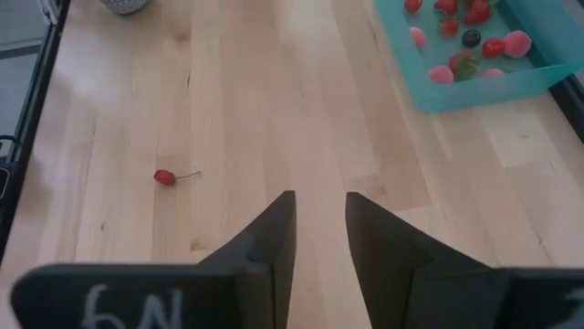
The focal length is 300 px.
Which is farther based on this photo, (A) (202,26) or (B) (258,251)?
(A) (202,26)

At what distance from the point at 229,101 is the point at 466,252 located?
1.134 ft

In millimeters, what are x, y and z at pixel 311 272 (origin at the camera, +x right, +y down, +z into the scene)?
(24, 116, 317)

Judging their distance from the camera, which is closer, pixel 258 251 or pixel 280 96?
pixel 258 251

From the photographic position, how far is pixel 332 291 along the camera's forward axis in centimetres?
30.7

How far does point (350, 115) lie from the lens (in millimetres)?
393

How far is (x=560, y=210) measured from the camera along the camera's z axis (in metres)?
0.320

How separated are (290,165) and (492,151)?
0.805 ft

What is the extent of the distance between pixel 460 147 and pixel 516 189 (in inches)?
2.93

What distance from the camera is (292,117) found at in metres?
0.400

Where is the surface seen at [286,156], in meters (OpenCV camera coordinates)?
(-0.003, -0.010, 0.376)

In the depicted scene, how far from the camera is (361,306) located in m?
0.300

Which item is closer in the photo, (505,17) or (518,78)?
(518,78)

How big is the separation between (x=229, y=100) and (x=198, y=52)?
11.2 cm

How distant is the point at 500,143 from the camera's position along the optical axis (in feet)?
1.176

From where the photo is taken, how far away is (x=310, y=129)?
1.279ft

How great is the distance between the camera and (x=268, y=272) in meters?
0.058
